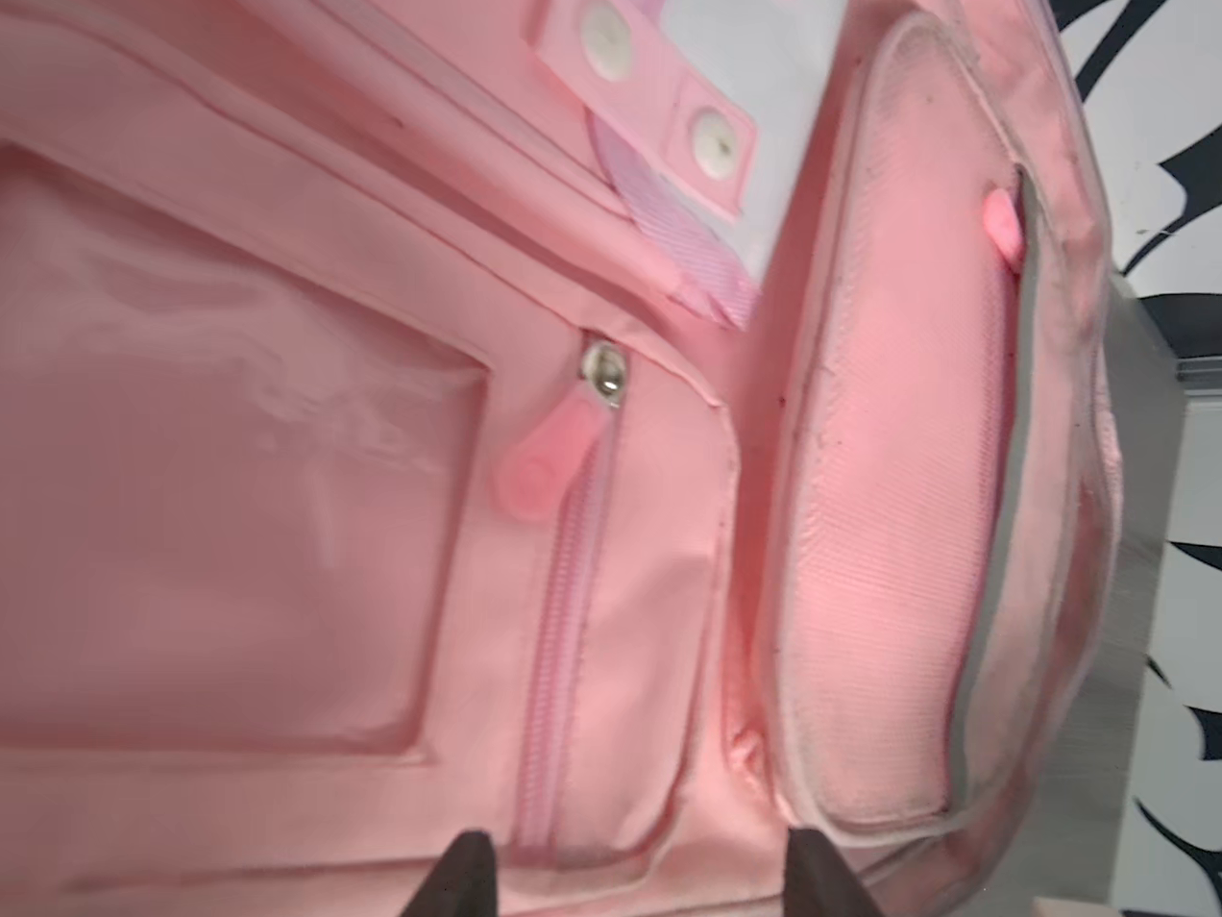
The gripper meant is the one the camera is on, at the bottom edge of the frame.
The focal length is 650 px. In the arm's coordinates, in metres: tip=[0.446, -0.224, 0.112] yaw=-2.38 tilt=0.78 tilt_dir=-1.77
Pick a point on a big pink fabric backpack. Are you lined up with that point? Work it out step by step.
Big pink fabric backpack: at (396, 395)
Spot straight below the gripper: (489, 776)
Gap right in the image: about -0.018 m
Gap up in the image: about 0.068 m
Image right, in the arm's axes = (cos(yaw), sin(yaw)) = (cos(-2.38), sin(-2.38)) = (-0.724, -0.690)
Image up, in the arm's axes = (-sin(yaw), cos(yaw)) = (0.690, -0.724)
Move = gap right * image right + gap up * image up = -0.018 * (-0.724, -0.690) + 0.068 * (0.690, -0.724) = (0.060, -0.037) m
Target = tip + move = (0.446, -0.224) + (0.060, -0.037) = (0.506, -0.261) m
Distance to move = sqrt(0.060^2 + (-0.037)^2) = 0.070 m
Lined up (within 0.02 m)? 0.070 >= 0.02, so no
